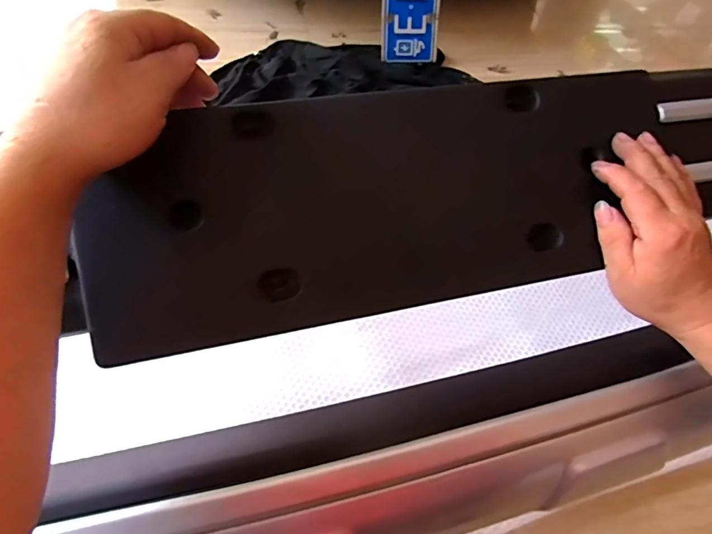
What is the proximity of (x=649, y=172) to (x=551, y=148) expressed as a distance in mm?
75

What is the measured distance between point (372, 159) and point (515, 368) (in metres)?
0.211

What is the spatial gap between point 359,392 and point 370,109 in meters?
0.444

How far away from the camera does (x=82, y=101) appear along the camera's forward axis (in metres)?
0.217

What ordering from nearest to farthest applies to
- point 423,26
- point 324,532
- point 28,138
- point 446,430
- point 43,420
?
1. point 28,138
2. point 43,420
3. point 324,532
4. point 446,430
5. point 423,26

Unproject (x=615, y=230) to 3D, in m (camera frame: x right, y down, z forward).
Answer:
(0.207, -0.029, 0.356)

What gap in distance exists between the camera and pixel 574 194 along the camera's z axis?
0.373 m

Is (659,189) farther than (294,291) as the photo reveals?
Yes

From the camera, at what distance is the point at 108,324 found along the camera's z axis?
11.27 inches

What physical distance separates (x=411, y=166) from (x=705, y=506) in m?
0.651

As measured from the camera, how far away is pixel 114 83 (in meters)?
0.224

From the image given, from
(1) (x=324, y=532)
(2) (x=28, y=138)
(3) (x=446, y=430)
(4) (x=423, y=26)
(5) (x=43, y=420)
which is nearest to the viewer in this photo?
(2) (x=28, y=138)

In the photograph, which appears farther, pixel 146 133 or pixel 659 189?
pixel 659 189

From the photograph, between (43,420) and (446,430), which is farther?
(446,430)

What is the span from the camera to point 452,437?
0.335m

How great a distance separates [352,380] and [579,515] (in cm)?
35.4

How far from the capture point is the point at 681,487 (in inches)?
24.54

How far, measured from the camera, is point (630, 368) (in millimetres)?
375

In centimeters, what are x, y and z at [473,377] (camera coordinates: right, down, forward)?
(9.7, 9.1, 36.4)

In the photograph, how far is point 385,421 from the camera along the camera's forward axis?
337 millimetres

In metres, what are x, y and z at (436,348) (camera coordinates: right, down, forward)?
(0.132, 0.133, 0.715)

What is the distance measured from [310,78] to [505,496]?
1066mm

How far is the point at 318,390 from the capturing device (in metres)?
0.652
